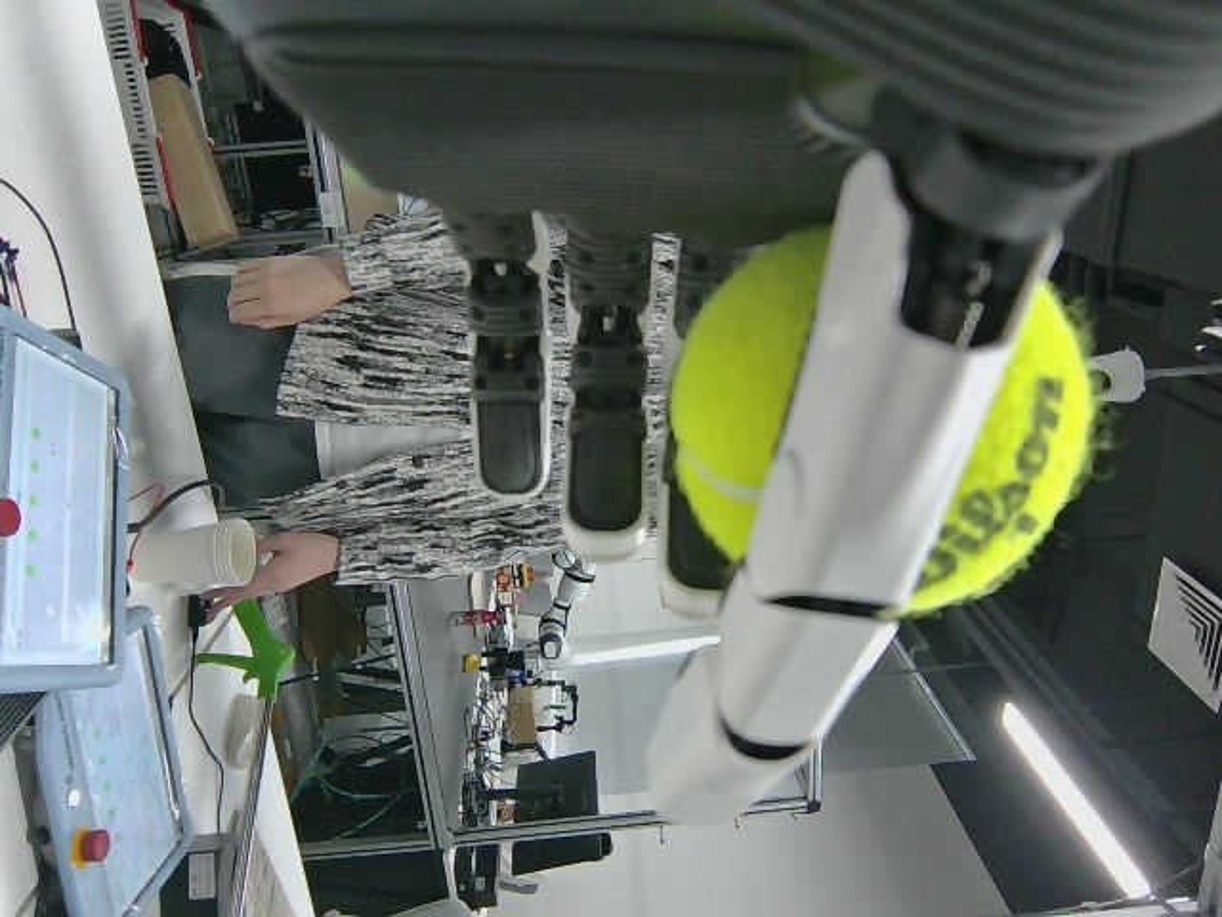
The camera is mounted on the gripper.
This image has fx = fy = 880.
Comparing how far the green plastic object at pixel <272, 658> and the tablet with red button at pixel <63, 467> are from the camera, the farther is the green plastic object.
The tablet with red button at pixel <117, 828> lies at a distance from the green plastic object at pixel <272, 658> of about 32.8 cm.
